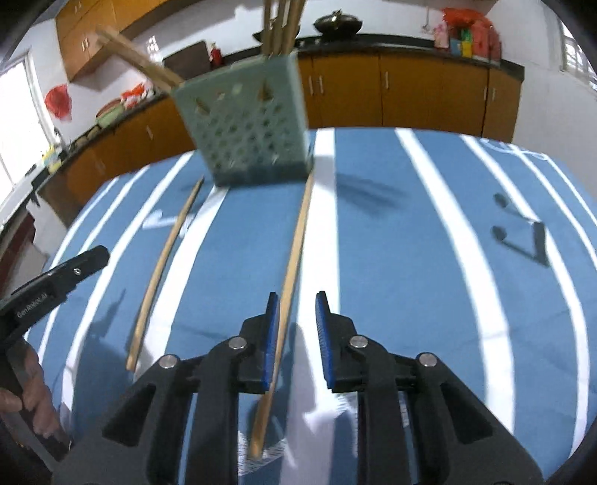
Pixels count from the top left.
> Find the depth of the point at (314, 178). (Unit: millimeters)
260 mm
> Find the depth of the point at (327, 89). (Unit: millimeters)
1089 mm
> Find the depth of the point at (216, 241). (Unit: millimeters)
218 mm
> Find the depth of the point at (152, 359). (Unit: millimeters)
141 mm
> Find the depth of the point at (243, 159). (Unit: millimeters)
248 mm
